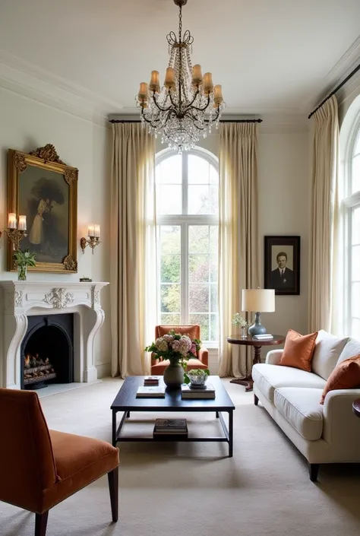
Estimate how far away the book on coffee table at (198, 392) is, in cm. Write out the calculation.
Endpoints: (181, 392), (215, 392)
Real size ≈ 30.1 cm
Apparent size = 215 − 181 = 34 px
Focal length ≈ 430 px
Depth = focal length × real size ÷ apparent size = 430 × 30.1 ÷ 34 = 380.7 cm
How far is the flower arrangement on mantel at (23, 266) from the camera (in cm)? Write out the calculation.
Endpoints: (25, 250), (25, 280)
Real size ≈ 35.7 cm
Apparent size = 280 − 250 = 30 px
Depth = focal length × real size ÷ apparent size = 430 × 35.7 ÷ 30 = 511.7 cm
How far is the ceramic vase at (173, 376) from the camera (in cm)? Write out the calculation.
Endpoints: (174, 363), (174, 389)
Real size ≈ 24.2 cm
Apparent size = 389 − 363 = 26 px
Depth = focal length × real size ÷ apparent size = 430 × 24.2 ÷ 26 = 400.2 cm
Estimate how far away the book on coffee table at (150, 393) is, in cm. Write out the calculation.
Endpoints: (136, 392), (165, 392)
Real size ≈ 25.8 cm
Apparent size = 165 − 136 = 29 px
Depth = focal length × real size ÷ apparent size = 430 × 25.8 ÷ 29 = 382.6 cm
